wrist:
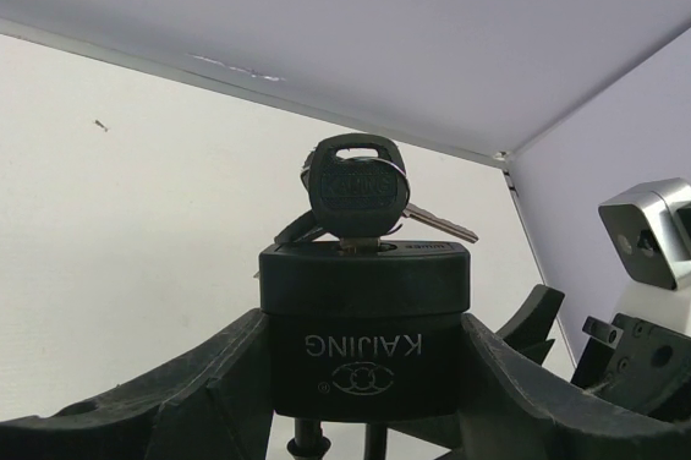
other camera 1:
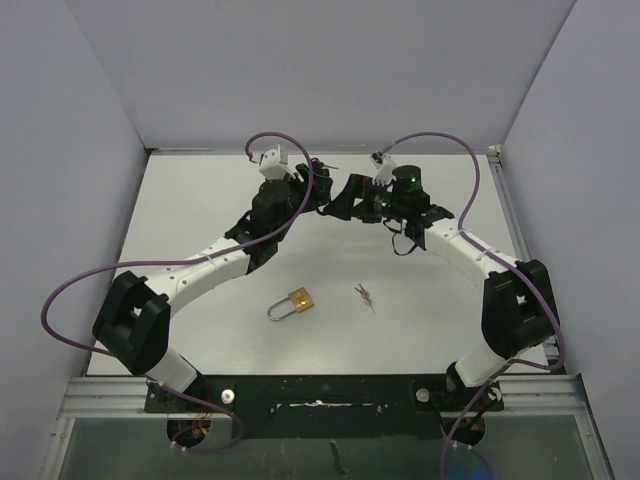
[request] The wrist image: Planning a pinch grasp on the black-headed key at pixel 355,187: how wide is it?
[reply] 27 millimetres
